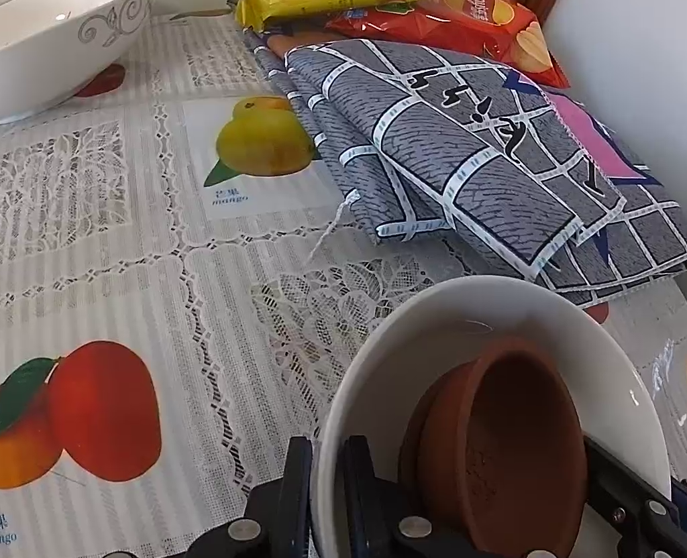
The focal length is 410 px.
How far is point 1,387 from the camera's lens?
11.5 centimetres

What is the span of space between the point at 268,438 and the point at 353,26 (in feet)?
1.031

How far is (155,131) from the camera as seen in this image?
8.00 inches

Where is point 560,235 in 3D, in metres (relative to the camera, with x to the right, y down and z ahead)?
(0.075, -0.018, 0.129)

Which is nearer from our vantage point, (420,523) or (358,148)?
(420,523)

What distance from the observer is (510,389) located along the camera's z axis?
12.1cm

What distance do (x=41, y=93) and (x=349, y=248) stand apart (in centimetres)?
20.4

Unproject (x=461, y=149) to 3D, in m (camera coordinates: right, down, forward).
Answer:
(0.045, -0.051, 0.151)

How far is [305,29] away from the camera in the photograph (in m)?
0.296

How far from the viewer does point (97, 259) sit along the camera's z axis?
15.5cm

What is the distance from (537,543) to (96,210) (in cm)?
22.4

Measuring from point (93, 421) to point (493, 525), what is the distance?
0.468ft

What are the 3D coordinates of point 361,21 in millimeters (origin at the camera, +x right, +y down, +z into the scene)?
(17, -214, 293)

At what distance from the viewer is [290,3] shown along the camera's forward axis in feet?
0.847

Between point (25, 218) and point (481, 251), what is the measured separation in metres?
0.208

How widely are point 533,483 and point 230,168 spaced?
0.634ft

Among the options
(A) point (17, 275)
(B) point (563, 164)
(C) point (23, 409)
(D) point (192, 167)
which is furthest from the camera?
(B) point (563, 164)

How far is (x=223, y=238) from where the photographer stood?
0.575 feet

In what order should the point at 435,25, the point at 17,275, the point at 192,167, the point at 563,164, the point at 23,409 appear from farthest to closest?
the point at 435,25, the point at 563,164, the point at 192,167, the point at 17,275, the point at 23,409

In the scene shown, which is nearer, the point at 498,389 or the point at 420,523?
the point at 420,523

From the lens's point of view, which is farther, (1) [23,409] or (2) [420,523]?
(1) [23,409]

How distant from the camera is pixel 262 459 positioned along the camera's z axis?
12.9 cm

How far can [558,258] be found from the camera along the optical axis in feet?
0.637
